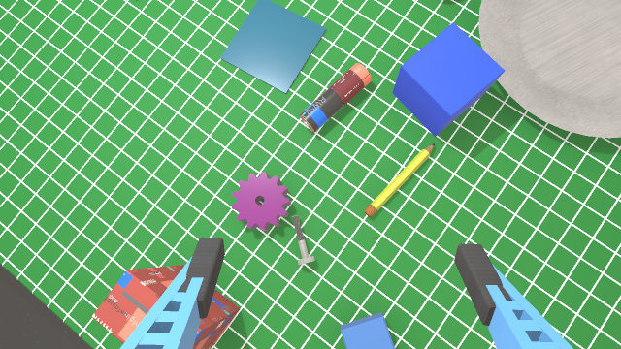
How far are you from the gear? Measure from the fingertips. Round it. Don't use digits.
Twenty-one centimetres.
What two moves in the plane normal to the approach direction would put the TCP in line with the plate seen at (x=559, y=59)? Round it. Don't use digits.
Right twenty-one centimetres; up zero centimetres.
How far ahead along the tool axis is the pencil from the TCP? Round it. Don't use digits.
Nineteen centimetres.
